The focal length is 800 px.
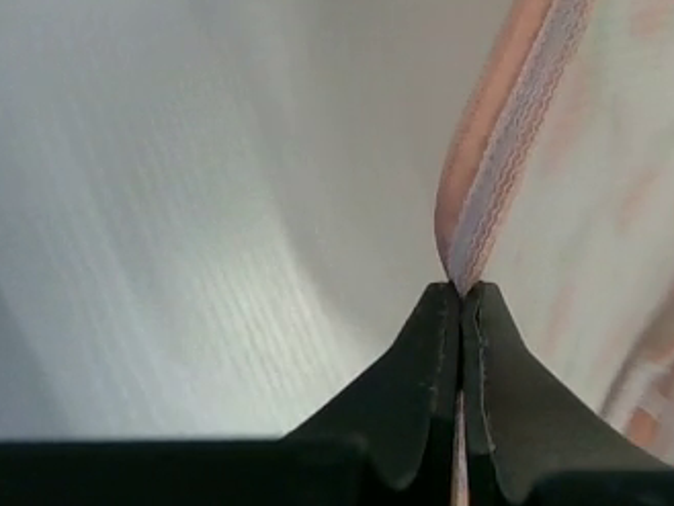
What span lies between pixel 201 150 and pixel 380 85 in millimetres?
56

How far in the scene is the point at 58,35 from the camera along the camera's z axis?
0.219 metres

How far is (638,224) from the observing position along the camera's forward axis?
26.8cm

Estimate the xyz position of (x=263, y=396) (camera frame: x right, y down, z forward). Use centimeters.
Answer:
(-2.2, 4.4, 25.8)

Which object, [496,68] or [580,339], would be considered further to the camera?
[580,339]

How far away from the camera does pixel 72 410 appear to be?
0.807 feet

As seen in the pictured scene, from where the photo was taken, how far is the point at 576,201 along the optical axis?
26.0 centimetres

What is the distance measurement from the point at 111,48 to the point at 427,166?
0.319 feet

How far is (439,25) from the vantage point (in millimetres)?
240

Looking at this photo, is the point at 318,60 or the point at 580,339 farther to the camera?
the point at 580,339

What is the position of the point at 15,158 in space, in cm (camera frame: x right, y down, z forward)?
(-8.4, -2.5, 22.5)

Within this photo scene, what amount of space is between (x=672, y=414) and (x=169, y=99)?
201mm

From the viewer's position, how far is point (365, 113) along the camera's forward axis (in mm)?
242

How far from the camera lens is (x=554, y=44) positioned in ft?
0.805

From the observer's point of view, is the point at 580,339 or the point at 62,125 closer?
the point at 62,125

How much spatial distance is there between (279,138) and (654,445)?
17.2 cm

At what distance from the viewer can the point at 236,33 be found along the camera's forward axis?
22.8cm

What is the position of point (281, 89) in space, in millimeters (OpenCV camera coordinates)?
(-16, -48, 235)

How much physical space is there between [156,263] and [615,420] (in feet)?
0.548

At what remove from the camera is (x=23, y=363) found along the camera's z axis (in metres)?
0.239

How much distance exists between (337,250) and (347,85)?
51mm
